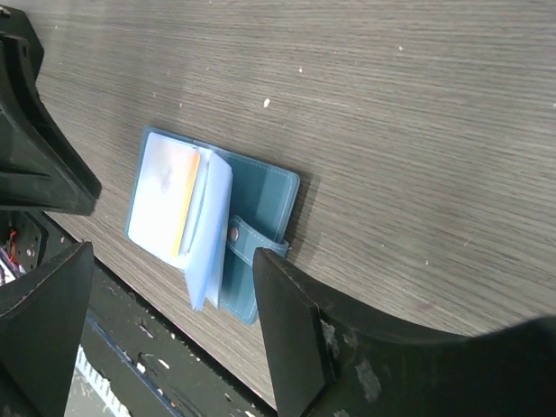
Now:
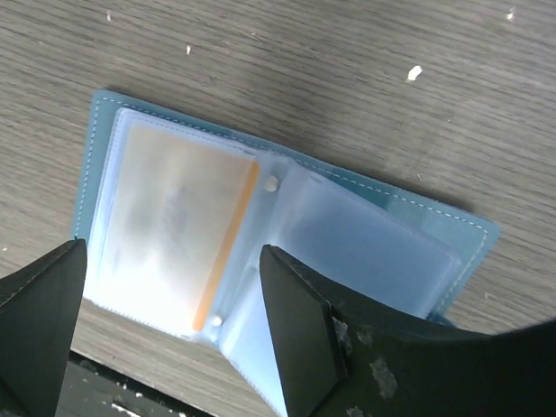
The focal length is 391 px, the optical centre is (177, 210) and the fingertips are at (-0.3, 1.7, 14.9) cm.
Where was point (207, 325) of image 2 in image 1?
[180, 255]
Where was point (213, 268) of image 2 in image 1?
[180, 214]
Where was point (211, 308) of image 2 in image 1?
[181, 243]
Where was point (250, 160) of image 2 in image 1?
[194, 152]
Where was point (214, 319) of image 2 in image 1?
[181, 249]
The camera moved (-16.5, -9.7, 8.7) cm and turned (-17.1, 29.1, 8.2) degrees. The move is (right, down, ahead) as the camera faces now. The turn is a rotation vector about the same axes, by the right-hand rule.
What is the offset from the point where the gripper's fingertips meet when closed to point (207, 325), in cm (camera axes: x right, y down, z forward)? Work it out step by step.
In image 1: (180, 255)
Lens distortion: small
Corrected for the turn = (180, 255) rotated by (17.1, -29.1, -8.2) degrees = (-40, 148)
Parallax in x = -40 - 207 = -247 px
Pixels from centre = -40 - 177 = -217 px
Depth = (focal length * move right - pixels from centre * move ahead) / parallax = (391 * (-16.5) - (-217) * 8.7) / (-247) = (-6451.5 - (-1887.9)) / (-247) = -4563.6 / (-247) = 18.5 cm
Right of the camera = (x - centre x) * depth / focal length = (207 - 177) * 18.5 / 391 = 1.4 cm
Down from the camera = (y - centre y) * depth / focal length = (325 - 210) * 18.5 / 391 = 5.4 cm
From the fingertips = (right, down, depth) - fingertips = (1.4, 5.4, 18.5) - (-0.3, 1.7, 14.9) = (1.7, 3.7, 3.6) cm
Is that point where the fingertips would close? no
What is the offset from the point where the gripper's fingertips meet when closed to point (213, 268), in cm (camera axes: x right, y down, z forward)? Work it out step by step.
In image 1: (180, 214)
Lens distortion: small
Corrected for the turn = (180, 214) rotated by (17.1, -29.1, -8.2) degrees = (-52, 99)
Parallax in x = -52 - 213 = -265 px
Pixels from centre = -52 - 177 = -229 px
Depth = (focal length * move right - pixels from centre * move ahead) / parallax = (391 * (-16.5) - (-229) * 8.7) / (-265) = (-6451.5 - (-1992.3)) / (-265) = -4459.2 / (-265) = 16.8 cm
Right of the camera = (x - centre x) * depth / focal length = (213 - 177) * 16.8 / 391 = 1.5 cm
Down from the camera = (y - centre y) * depth / focal length = (268 - 210) * 16.8 / 391 = 2.5 cm
From the fingertips = (right, down, depth) - fingertips = (1.5, 2.5, 16.8) - (-0.3, 1.7, 14.9) = (1.8, 0.8, 1.9) cm
Is that point where the fingertips would close? no
